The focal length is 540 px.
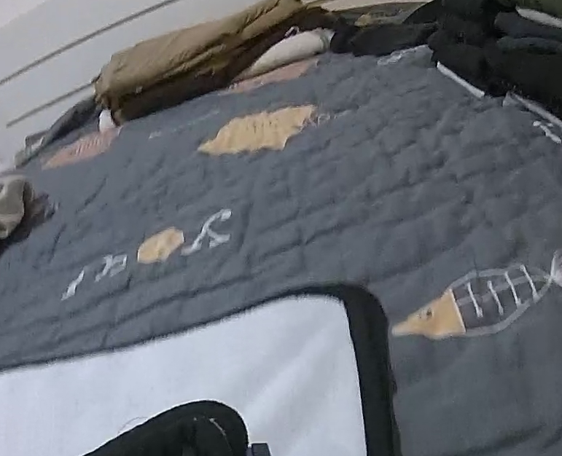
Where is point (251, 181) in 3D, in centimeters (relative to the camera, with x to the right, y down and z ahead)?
(-3.7, -6.0, 69.6)

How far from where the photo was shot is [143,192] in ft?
2.697

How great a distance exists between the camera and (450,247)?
0.406 metres

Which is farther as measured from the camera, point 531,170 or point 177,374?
point 531,170

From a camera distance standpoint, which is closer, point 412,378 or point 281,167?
point 412,378

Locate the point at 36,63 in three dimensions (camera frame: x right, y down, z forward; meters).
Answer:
(-0.867, -0.639, 1.789)

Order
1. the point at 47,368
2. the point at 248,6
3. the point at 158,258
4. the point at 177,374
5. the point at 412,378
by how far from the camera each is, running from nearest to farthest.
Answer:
the point at 412,378, the point at 177,374, the point at 47,368, the point at 158,258, the point at 248,6

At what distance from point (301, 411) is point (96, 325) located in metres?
0.273

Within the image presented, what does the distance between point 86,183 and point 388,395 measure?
89.1 cm

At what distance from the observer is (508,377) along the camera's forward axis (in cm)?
26.9

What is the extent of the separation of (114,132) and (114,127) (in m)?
0.063

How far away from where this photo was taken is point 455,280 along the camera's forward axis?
364 mm

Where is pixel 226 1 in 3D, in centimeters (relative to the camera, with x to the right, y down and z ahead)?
(-16.2, -75.9, 169.3)

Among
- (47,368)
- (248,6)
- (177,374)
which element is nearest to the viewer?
(177,374)

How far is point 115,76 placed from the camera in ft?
4.835

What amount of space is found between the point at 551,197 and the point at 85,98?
1.611 metres

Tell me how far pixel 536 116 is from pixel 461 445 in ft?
1.616

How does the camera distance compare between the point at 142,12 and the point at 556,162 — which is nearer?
the point at 556,162

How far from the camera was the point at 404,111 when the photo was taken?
2.529 ft

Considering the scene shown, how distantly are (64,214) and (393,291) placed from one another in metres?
0.657

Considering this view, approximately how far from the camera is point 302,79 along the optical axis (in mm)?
1236

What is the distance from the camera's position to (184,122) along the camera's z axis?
1.238 metres

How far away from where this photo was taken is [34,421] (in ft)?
1.152
